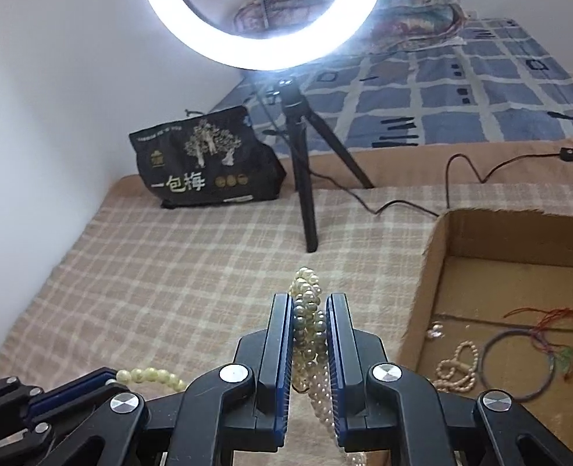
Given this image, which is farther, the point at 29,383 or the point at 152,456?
the point at 29,383

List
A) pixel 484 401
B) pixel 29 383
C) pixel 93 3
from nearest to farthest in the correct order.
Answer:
pixel 484 401, pixel 29 383, pixel 93 3

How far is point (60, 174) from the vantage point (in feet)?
1.962

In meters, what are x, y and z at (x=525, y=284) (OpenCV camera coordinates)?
(0.232, 0.054, 0.293)

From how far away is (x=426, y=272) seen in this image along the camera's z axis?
29.2 centimetres

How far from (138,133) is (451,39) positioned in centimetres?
95.8

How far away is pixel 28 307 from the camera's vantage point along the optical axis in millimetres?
527

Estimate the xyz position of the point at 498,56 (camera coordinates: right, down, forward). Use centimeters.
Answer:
(58.3, -48.3, 77.5)

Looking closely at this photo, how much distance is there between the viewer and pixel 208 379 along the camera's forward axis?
0.082 m

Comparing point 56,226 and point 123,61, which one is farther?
point 123,61

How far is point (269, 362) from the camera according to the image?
0.089 m

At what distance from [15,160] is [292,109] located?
51.1cm

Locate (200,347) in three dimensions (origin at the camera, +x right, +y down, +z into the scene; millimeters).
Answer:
(-96, 127, 374)

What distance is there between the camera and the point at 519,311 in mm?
276

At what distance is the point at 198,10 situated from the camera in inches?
13.13

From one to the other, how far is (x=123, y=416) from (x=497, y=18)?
1.601 meters

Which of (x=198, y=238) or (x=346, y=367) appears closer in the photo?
(x=346, y=367)

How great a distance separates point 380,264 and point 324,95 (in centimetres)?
57.2

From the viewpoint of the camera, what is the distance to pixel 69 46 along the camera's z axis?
0.569 metres

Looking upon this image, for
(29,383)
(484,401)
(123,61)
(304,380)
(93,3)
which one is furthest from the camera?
(123,61)

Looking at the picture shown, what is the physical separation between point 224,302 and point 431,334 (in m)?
0.234

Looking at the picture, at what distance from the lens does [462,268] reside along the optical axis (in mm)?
335

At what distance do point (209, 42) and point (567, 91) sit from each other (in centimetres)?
73.8
